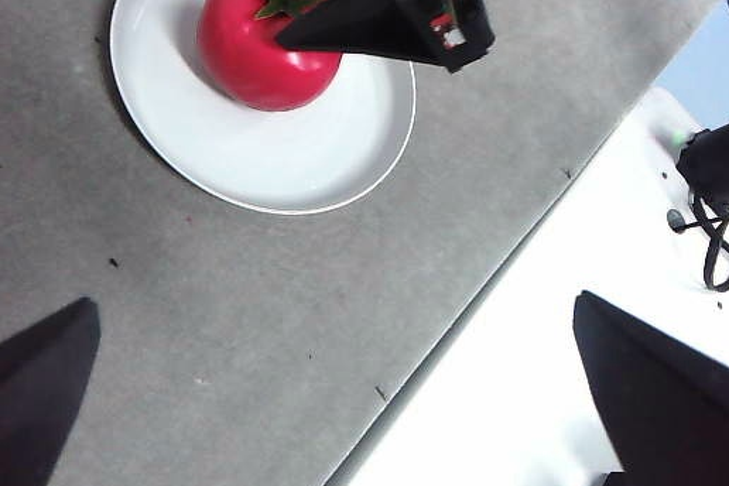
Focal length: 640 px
Robot self-check: advance 20 inches in gripper direction; still short of the plate at (243, 171)? Answer: No.
Check the distance from my fingertips to the tomato at (264, 36). Answer: The gap is 8.9 inches.
Sighting down the gripper, is the plate at (243, 171) within 2 inches of that line? Answer: No.
